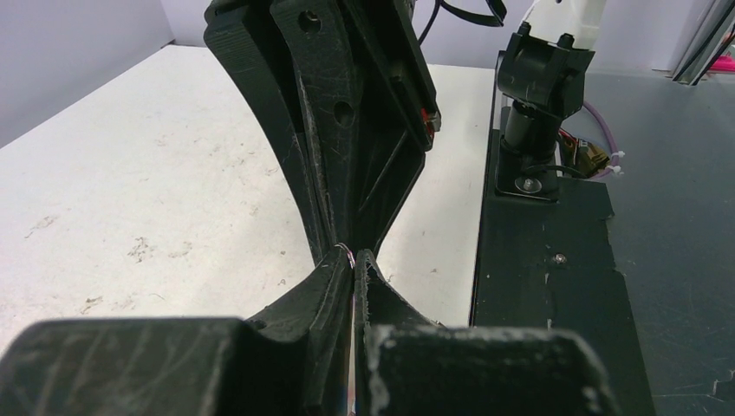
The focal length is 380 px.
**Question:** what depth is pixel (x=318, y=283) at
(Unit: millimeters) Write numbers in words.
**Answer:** one hundred one millimetres

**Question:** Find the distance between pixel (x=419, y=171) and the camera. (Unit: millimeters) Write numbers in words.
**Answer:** one hundred eighty-nine millimetres

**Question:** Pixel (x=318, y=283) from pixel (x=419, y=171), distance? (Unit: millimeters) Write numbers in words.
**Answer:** one hundred four millimetres

